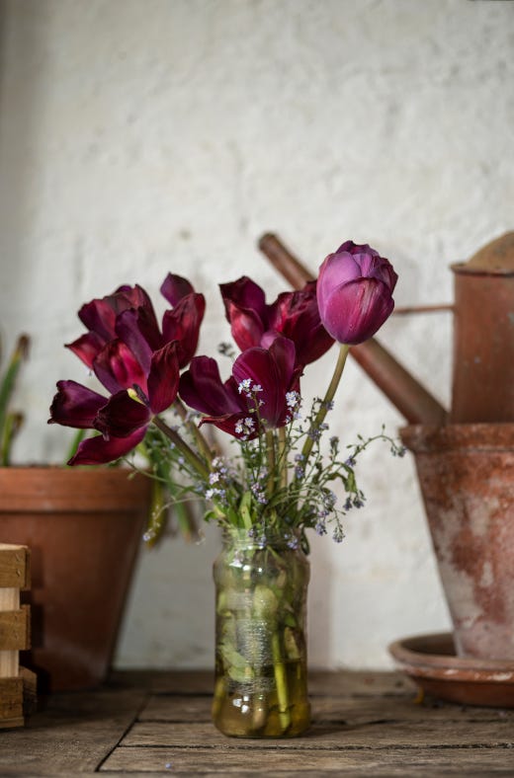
distance pixel (296, 164) and the flower bouquet located at (259, 462)
Round it. Answer: 46 cm.
distance the glass jar located at (260, 638) and the dark maroon tulip located at (140, 325)
Round it. Answer: 25 cm.
distance pixel (70, 650) and pixel (464, 285)
Round it. Answer: 48 cm.
